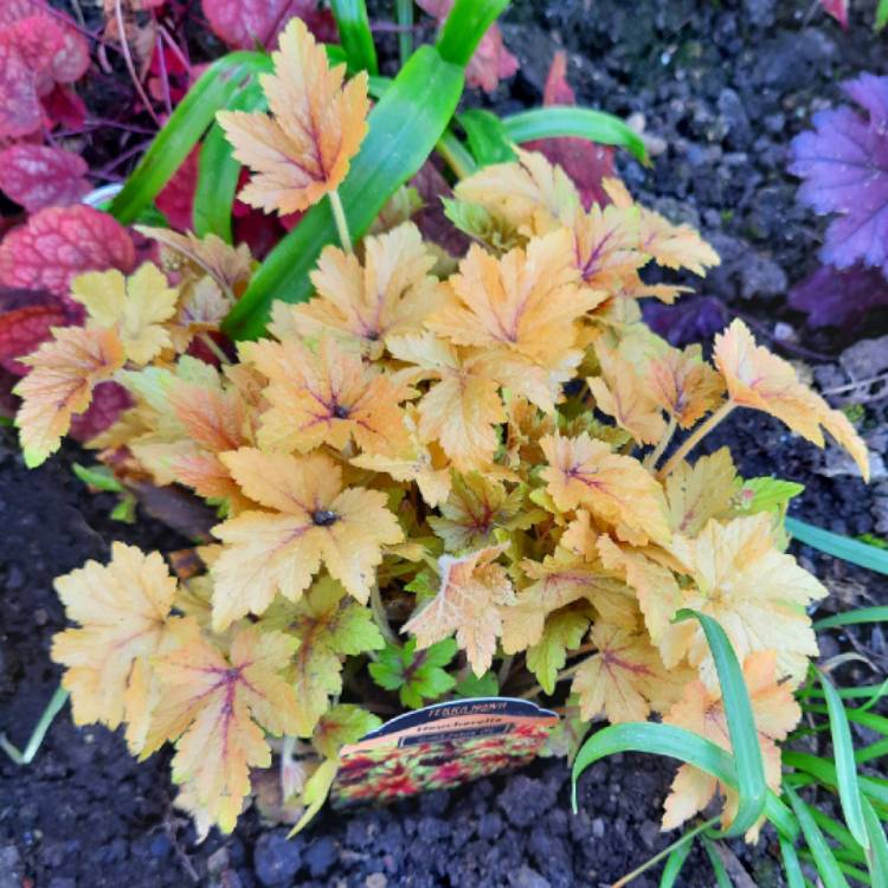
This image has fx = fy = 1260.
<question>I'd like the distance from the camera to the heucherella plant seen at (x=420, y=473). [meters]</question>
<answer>0.402</answer>
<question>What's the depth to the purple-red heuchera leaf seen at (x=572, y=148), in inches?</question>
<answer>23.0</answer>
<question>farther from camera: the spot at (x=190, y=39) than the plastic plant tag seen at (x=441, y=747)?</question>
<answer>Yes.</answer>
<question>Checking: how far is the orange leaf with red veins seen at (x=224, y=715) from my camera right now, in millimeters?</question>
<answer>404</answer>
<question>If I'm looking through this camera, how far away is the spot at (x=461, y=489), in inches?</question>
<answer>16.8</answer>
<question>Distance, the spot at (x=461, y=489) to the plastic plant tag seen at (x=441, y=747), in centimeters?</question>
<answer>9.7</answer>
